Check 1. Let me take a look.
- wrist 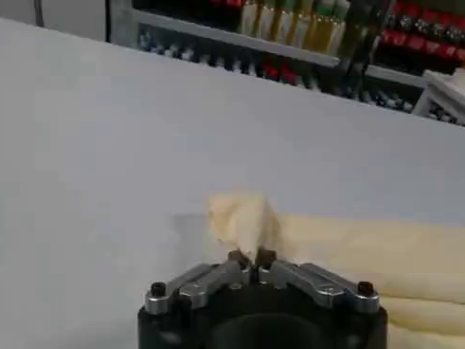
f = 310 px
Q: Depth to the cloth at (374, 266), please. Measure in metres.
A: 0.262
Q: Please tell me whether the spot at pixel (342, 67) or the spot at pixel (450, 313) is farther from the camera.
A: spot at pixel (342, 67)
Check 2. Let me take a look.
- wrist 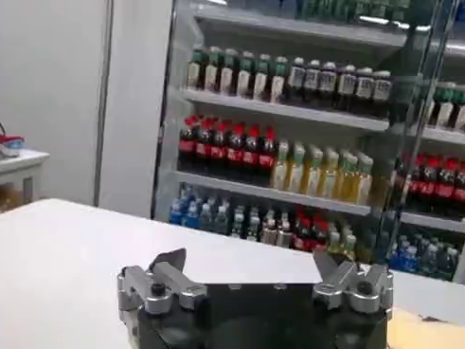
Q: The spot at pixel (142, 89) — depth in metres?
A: 1.995
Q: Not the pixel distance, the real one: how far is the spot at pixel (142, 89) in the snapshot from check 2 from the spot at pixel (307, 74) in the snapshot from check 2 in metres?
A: 1.120
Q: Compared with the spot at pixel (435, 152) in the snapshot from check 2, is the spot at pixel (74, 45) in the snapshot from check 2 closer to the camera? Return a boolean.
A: False
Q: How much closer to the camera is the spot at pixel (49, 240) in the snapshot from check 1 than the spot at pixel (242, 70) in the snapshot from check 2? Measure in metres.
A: 1.148
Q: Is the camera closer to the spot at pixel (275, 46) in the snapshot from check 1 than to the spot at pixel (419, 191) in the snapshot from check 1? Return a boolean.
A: False
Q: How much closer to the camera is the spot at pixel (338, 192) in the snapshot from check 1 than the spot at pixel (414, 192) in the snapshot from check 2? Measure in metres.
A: 0.978
